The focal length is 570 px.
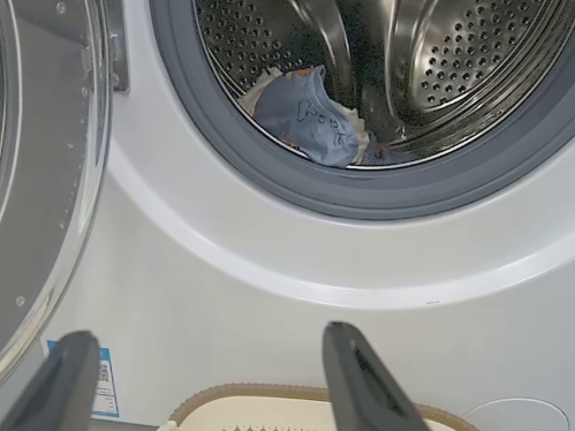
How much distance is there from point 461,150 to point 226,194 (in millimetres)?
182

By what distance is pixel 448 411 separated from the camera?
0.527 meters

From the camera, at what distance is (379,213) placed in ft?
1.462

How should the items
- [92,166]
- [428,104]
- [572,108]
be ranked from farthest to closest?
[428,104] → [572,108] → [92,166]

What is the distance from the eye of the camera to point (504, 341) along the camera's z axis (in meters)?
0.482

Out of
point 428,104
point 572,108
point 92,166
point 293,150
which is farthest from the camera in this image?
point 428,104

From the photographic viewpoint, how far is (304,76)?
50.6cm

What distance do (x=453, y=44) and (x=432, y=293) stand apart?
1.173ft

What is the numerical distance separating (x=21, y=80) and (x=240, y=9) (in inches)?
17.25

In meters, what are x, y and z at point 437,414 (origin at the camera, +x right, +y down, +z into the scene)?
(0.122, 0.166, 0.476)

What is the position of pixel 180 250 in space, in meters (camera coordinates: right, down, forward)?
(-0.088, 0.029, 0.447)

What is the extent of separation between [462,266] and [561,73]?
0.514ft

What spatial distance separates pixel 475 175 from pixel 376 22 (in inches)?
13.39

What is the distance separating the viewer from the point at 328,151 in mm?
496

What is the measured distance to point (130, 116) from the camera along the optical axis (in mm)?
408

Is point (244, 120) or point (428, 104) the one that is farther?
point (428, 104)

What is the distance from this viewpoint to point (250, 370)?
51.2 centimetres

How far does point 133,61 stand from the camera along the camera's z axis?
1.275 ft

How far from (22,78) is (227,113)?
0.159m

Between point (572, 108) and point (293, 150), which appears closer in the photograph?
point (572, 108)

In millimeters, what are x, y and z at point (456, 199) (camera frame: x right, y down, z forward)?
(124, -11, 435)

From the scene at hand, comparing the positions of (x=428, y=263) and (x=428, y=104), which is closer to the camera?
(x=428, y=263)

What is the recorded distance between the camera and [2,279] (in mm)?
261
